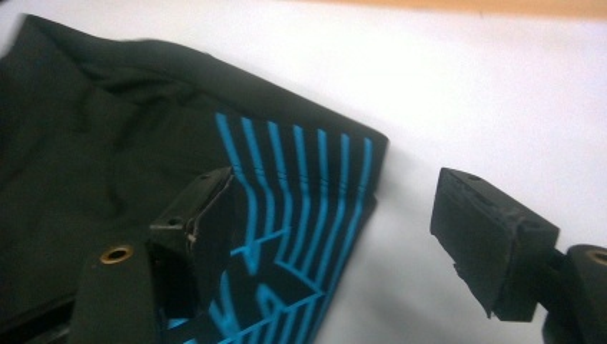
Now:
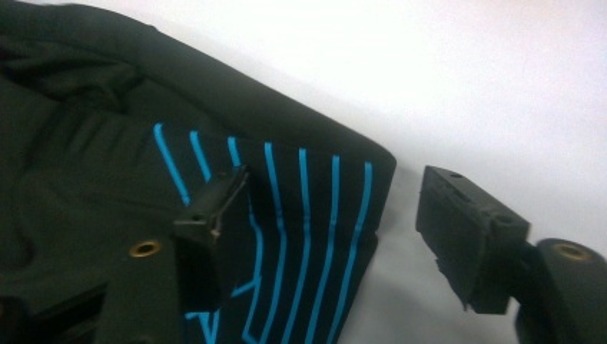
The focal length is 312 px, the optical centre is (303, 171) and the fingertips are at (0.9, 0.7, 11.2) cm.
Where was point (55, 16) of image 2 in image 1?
[133, 49]
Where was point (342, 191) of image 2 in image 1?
[350, 162]
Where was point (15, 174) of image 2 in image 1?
[109, 154]
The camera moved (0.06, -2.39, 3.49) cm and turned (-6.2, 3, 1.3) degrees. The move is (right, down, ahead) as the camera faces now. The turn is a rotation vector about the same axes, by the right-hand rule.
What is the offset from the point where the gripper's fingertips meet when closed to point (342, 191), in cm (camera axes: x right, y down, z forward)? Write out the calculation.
In image 1: (350, 162)
Lens distortion: small
With the camera's turn undone = (350, 162) rotated by (6.2, -3, -1.3) degrees = (333, 127)
Shift in y = 127 - 191 = -64 px
Pixels from centre = 127 - 171 = -44 px
Depth = (focal length * move down - pixels from centre * move ahead) / shift = (312 * (-2.39) - (-44) * 3.49) / (-64) = (-745.68 - (-153.56)) / (-64) = -592.12 / (-64) = 9.3 cm
Right of the camera = (x - centre x) * depth / focal length = (342 - 303) * 9.3 / 312 = 1.2 cm
Down from the camera = (y - centre y) * depth / focal length = (191 - 171) * 9.3 / 312 = 0.6 cm
Offset = (right, down, depth) - fingertips = (1.2, 0.6, 9.3) - (0.9, 0.7, 11.2) = (0.3, -0.1, -1.9) cm
Would the fingertips close on that exact spot? yes
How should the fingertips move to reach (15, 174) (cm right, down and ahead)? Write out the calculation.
In image 1: (109, 154)
Lens distortion: small
With the camera's turn undone = (109, 154) rotated by (6.2, -3, -1.3) degrees = (82, 123)
Shift in x = 82 - 15 = 67 px
Pixels from centre = 82 - 303 = -221 px
Depth = (focal length * move right - pixels from centre * move ahead) / shift = (312 * 0.06 - (-221) * 3.49) / 67 = (18.72 - (-771.29)) / 67 = 790.01 / 67 = 11.8 cm
Right of the camera = (x - centre x) * depth / focal length = (15 - 303) * 11.8 / 312 = -10.9 cm
Down from the camera = (y - centre y) * depth / focal length = (174 - 171) * 11.8 / 312 = 0.1 cm
Offset = (right, down, depth) - fingertips = (-10.9, 0.1, 11.8) - (0.9, 0.7, 11.2) = (-11.8, -0.6, 0.6) cm
Would the fingertips close on that exact spot? no
